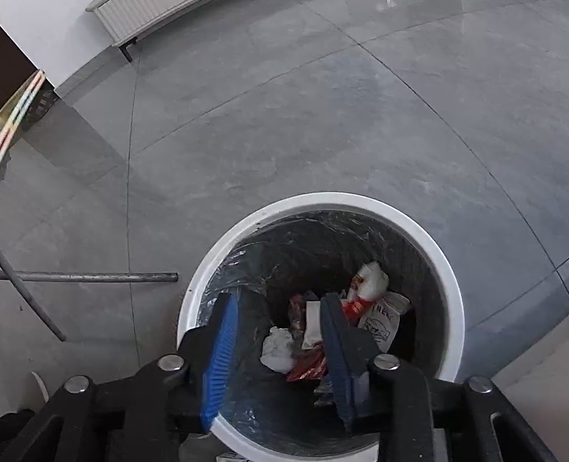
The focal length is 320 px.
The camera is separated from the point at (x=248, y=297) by 35.9 centimetres.
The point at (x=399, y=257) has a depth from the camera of 29.6 centimetres.
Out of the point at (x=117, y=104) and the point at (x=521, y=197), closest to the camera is the point at (x=521, y=197).
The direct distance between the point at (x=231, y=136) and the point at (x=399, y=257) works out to 61.4 centimetres.
